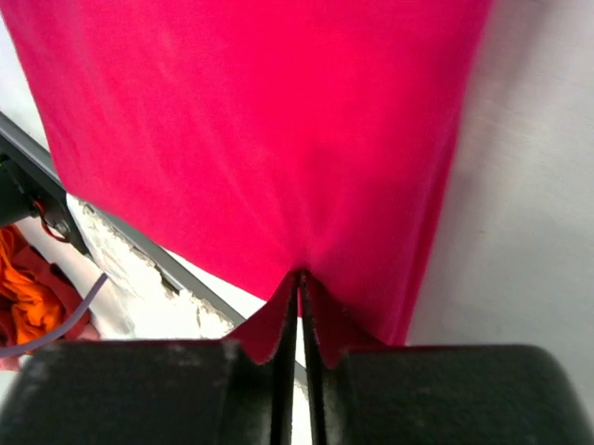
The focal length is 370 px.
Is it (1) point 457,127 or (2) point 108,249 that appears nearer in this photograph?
(1) point 457,127

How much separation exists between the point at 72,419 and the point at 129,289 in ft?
1.100

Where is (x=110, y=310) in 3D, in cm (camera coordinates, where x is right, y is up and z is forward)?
(-25.0, -10.6, 46.8)

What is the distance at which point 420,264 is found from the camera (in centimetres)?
10.6

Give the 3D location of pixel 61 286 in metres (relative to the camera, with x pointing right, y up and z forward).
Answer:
(-0.366, -0.087, 0.544)

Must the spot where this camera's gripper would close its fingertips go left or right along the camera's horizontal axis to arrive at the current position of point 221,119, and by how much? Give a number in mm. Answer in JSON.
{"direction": "left", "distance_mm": 27}

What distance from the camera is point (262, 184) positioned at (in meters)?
0.127

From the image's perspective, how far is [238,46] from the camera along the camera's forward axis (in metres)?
0.102

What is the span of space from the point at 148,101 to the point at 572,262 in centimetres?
15.1

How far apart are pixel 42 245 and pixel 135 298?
30.2cm

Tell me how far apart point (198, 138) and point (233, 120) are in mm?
25

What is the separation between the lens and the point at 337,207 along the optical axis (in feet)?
0.365

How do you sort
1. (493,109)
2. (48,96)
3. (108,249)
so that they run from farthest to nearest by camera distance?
(108,249) > (48,96) > (493,109)

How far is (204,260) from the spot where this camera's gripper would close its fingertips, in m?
0.060

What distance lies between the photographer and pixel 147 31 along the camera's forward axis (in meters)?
0.124

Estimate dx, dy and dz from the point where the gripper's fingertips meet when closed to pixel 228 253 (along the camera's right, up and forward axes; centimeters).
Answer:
(-3.3, 0.6, 1.7)

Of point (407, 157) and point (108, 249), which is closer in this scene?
point (407, 157)

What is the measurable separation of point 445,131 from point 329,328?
5.5cm

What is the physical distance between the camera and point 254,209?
0.451 feet

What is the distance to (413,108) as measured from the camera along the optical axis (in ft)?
0.270

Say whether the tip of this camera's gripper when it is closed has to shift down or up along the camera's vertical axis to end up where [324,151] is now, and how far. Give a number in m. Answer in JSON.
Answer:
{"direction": "up", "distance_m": 0.040}

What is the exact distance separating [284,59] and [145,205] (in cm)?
13.0

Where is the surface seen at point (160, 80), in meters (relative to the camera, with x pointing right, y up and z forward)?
(-0.054, 0.055, 0.134)

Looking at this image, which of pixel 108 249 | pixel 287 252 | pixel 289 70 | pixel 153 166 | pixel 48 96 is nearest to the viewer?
pixel 289 70

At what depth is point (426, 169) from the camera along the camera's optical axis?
0.088 metres

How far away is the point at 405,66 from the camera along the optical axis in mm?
79
